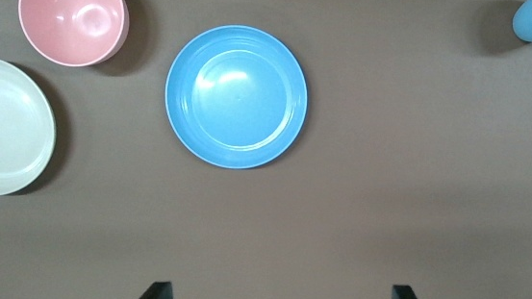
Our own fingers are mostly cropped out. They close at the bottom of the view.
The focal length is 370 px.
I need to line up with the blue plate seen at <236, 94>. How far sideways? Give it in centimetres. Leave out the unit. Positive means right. -9.3
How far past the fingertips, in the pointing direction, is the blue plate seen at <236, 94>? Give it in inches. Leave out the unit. 15.4
